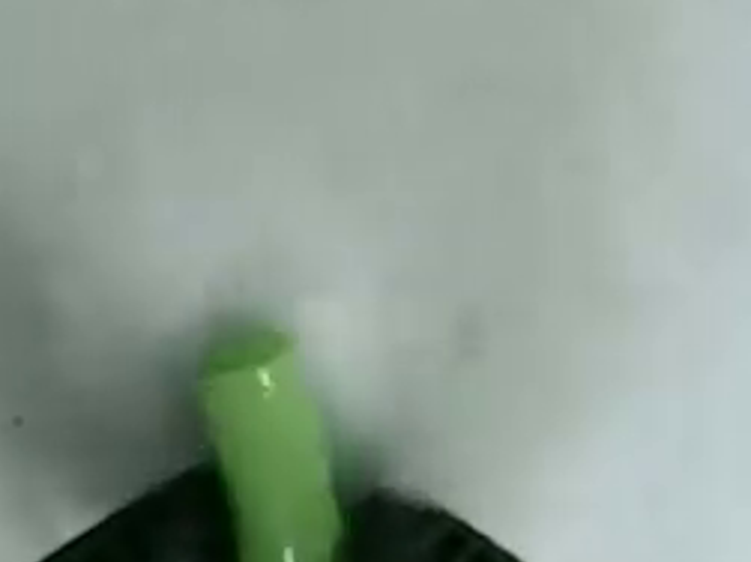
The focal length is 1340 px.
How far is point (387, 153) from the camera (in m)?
0.130
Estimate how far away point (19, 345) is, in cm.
13.4
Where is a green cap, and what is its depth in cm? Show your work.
Position in the image: (276, 461)
Edges: (230, 494), (329, 471)
Span in pixels = sqrt((329 - 230)^2 + (494 - 471)^2) = 102 px
Physical span ≈ 1.0 cm
Distance from the camera = focal length * physical span / span in pixels = 1340 * 1.0 / 102 = 13.1 cm
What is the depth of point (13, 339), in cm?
13.4
